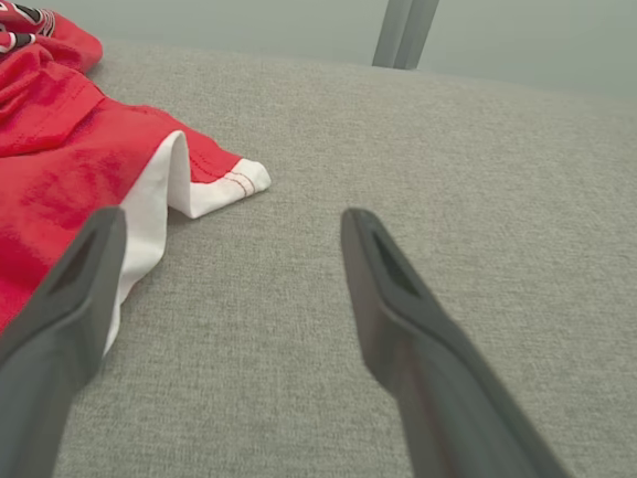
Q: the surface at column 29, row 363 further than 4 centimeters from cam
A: Yes.
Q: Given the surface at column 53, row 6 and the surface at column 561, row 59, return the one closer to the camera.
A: The surface at column 53, row 6.
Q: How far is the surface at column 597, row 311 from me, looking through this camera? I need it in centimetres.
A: 25.1 centimeters.
